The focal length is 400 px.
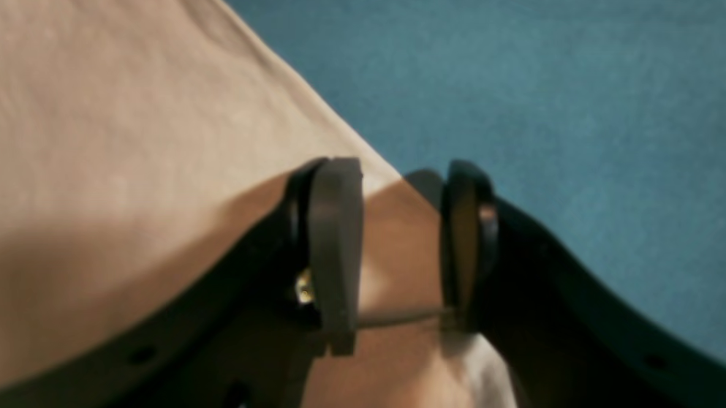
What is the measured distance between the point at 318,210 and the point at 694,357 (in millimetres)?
68

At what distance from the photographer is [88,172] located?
4.72 inches

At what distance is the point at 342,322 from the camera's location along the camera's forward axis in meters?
0.092

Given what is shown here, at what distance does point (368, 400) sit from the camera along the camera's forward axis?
0.109 m

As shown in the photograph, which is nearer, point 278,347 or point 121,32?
point 278,347

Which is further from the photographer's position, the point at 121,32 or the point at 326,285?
the point at 121,32

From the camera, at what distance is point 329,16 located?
0.114 m

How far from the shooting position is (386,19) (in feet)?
0.367

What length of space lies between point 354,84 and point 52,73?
0.284ft

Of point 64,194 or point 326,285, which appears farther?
point 64,194

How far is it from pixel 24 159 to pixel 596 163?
16.1cm

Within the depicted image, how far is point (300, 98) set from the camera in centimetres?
11.5

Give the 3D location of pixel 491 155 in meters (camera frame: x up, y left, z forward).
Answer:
(0.013, -0.036, 0.108)

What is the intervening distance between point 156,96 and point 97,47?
2.2 centimetres

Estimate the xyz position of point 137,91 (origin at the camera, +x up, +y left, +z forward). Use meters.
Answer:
(0.032, 0.063, 0.119)

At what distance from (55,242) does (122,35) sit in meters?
0.062

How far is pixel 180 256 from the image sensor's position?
117 mm

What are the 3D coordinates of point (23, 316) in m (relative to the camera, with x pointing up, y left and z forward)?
(-0.032, 0.096, 0.121)

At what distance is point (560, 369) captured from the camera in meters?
0.063

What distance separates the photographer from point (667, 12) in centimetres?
10.3

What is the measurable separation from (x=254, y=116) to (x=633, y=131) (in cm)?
10.5
